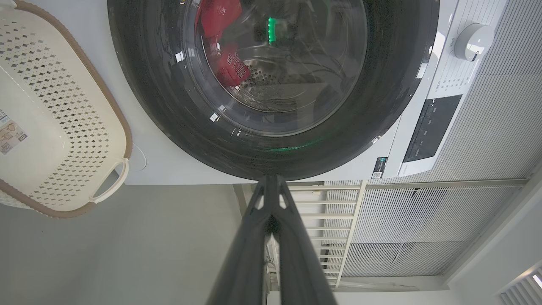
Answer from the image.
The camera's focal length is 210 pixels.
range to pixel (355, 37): 34.1cm
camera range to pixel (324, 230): 197.5cm
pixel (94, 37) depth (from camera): 35.9cm
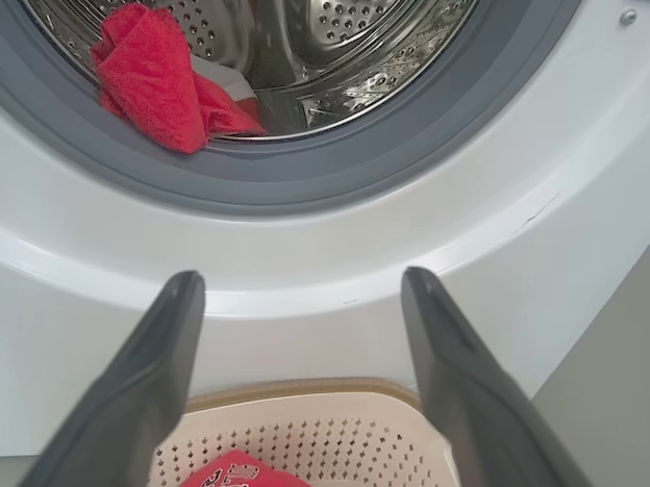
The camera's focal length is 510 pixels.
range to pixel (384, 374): 44.3cm
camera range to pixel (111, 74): 29.6cm
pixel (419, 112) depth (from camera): 33.0cm
